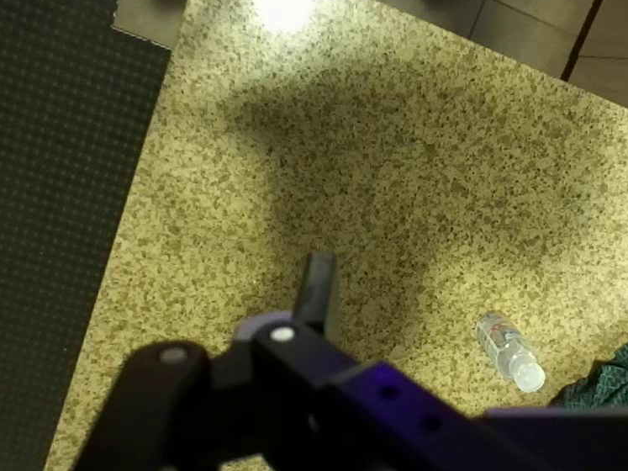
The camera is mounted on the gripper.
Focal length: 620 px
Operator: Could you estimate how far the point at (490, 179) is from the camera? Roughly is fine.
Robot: The depth is 0.52 meters.
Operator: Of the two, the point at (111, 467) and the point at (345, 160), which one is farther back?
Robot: Farther: the point at (345, 160)
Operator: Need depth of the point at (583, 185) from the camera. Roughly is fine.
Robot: About 0.53 meters from the camera.
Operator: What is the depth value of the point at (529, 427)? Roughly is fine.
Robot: Looks like 0.09 meters.
